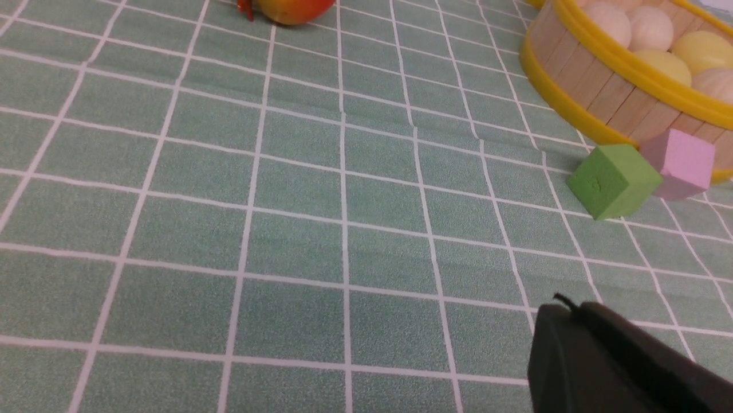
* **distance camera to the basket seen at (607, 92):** 0.38 meters
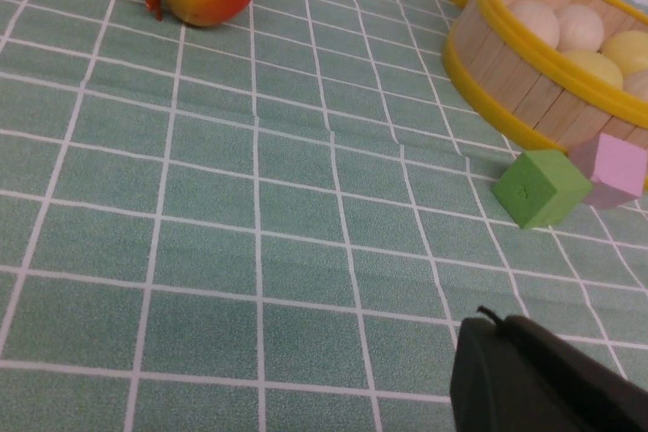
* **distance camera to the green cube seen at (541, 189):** 0.32 meters
